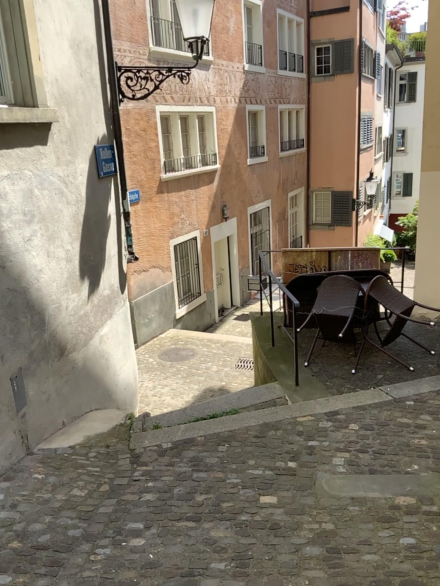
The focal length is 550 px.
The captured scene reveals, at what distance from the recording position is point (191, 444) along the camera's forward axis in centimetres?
418

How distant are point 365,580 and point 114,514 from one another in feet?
4.78

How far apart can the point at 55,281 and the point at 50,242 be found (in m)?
0.32

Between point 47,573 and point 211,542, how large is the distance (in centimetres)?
80

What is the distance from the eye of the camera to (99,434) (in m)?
4.42

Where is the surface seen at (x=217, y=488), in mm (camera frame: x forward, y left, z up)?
(3400, 18, -1226)

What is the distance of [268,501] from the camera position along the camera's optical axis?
10.4 ft

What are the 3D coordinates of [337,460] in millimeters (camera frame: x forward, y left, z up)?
(3732, -808, -1152)

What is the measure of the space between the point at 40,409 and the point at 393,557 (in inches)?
109

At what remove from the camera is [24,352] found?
3965mm

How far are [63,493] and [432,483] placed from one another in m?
2.26

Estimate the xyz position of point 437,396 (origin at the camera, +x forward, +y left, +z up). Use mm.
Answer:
(4693, -1879, -894)

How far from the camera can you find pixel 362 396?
4798 millimetres

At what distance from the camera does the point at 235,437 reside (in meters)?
4.25

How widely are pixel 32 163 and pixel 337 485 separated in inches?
120

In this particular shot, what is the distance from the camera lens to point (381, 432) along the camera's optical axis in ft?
13.5

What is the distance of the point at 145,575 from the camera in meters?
2.51

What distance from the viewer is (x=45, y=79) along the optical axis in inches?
165
